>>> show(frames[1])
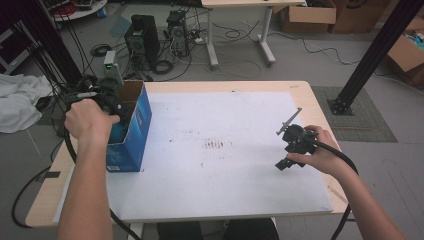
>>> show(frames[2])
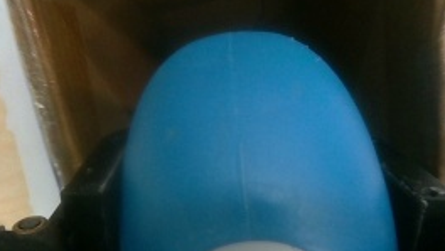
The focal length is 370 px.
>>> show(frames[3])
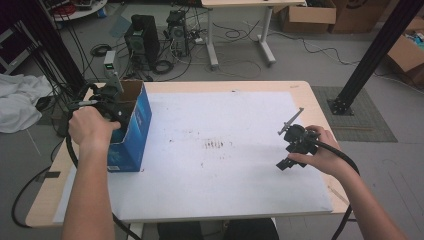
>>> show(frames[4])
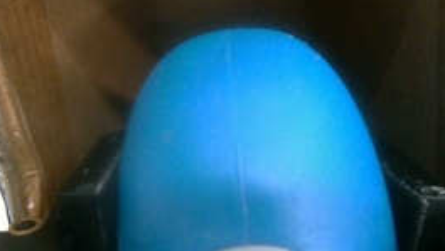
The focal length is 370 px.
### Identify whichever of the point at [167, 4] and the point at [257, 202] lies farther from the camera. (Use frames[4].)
The point at [167, 4].

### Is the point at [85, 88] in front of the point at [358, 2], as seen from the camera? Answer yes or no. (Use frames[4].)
Yes.

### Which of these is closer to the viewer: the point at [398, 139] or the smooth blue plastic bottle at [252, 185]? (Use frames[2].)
The smooth blue plastic bottle at [252, 185].

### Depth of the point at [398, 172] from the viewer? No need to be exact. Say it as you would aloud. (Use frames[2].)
Eight centimetres.

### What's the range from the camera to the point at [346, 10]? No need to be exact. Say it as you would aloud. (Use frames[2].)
Fifteen centimetres.

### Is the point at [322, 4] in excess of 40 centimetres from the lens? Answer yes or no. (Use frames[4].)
No.

